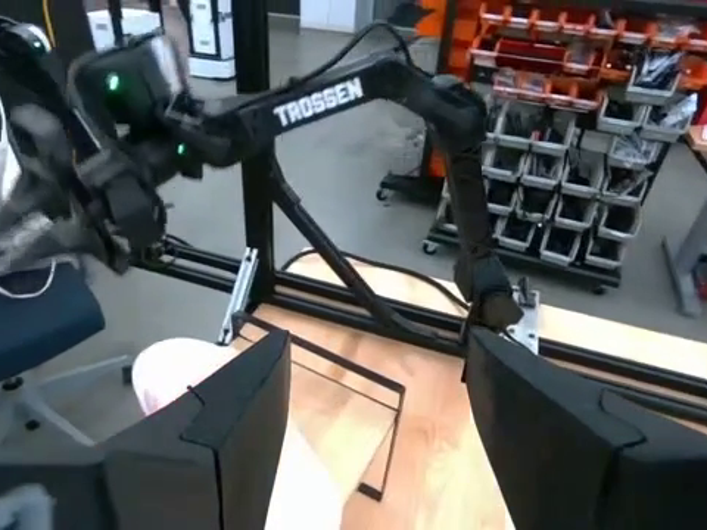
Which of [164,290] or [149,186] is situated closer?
[149,186]

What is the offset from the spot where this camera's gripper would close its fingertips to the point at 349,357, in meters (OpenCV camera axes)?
(-0.012, 0.121, 0.618)

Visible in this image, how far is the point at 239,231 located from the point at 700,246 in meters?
2.33

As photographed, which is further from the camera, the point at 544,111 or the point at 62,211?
the point at 544,111

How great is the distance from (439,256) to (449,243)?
3.65 inches

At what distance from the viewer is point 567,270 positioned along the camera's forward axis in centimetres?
234.0

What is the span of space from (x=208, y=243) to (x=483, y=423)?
2470 mm

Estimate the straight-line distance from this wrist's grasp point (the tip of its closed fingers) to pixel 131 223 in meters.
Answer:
0.40

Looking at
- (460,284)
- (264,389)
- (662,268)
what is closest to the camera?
(264,389)

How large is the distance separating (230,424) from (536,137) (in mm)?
2314

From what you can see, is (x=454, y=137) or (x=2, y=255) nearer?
(x=454, y=137)

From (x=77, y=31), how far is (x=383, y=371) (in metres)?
2.29

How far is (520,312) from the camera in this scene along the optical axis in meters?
0.68

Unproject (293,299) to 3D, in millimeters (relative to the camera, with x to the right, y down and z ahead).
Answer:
(-103, 59, 810)

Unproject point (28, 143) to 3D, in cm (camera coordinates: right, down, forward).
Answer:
(-28.6, -10.7, 40.4)

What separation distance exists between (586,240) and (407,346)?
1889 mm

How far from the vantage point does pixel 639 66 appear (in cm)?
188.4

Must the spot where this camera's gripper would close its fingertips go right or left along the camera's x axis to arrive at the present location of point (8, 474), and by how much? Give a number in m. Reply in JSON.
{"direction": "left", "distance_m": 0.031}

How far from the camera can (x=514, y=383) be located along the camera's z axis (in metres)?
0.08

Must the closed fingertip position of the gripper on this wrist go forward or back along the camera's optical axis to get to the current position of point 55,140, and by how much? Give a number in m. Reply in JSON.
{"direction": "forward", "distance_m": 0.282}

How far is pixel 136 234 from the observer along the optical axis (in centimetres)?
44.6

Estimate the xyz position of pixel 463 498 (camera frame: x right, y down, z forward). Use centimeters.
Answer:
(12.7, 27.1, 55.3)

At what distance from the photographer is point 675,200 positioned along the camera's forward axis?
325.0 centimetres

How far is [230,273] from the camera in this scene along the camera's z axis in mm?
870

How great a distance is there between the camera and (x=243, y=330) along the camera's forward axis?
759 mm

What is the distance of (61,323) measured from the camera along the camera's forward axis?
1.15 m

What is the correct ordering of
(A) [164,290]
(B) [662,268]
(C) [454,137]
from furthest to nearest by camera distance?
1. (B) [662,268]
2. (A) [164,290]
3. (C) [454,137]
